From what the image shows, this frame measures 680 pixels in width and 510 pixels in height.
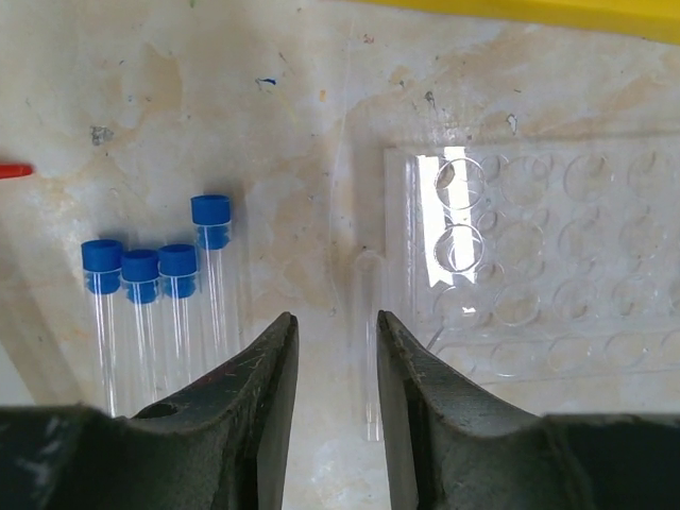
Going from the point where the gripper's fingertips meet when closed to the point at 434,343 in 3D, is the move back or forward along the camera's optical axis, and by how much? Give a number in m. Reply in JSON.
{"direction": "forward", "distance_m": 0.031}

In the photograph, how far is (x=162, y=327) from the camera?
6.85 inches

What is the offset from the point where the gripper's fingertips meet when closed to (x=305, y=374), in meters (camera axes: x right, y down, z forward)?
(-0.013, 0.026, 0.033)

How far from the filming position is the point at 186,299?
0.17m

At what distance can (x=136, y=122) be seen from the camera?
0.15 m

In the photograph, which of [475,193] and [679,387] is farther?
[679,387]

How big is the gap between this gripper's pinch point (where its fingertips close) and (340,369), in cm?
4.1

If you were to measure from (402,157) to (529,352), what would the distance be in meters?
0.09

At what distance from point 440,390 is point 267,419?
3.5 cm

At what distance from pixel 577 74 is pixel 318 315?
0.12m

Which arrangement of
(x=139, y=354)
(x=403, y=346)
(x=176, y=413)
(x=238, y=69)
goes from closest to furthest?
(x=176, y=413) < (x=403, y=346) < (x=238, y=69) < (x=139, y=354)

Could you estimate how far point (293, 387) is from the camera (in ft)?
0.47

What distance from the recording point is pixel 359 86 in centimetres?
15.2

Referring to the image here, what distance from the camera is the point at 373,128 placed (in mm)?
156

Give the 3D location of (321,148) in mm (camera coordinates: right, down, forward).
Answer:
(-6, -36, 157)

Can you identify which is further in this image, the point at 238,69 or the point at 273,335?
the point at 238,69

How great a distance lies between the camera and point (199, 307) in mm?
172

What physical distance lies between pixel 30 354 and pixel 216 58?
13.1 cm

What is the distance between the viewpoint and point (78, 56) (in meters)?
0.15

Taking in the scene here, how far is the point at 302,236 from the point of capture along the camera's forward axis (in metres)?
0.17

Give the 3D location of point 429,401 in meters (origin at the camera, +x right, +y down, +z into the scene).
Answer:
(0.016, 0.025, 0.079)

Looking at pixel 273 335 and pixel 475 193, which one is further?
pixel 475 193

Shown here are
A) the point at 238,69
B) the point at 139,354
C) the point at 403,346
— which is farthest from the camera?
the point at 139,354

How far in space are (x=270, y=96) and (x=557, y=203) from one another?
0.11 m

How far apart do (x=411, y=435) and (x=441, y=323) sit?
98mm

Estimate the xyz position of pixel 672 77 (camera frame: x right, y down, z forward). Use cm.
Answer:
(11.3, -6.1, 15.3)

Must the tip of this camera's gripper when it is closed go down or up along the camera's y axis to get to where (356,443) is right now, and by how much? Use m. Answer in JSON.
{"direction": "down", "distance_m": 0.058}
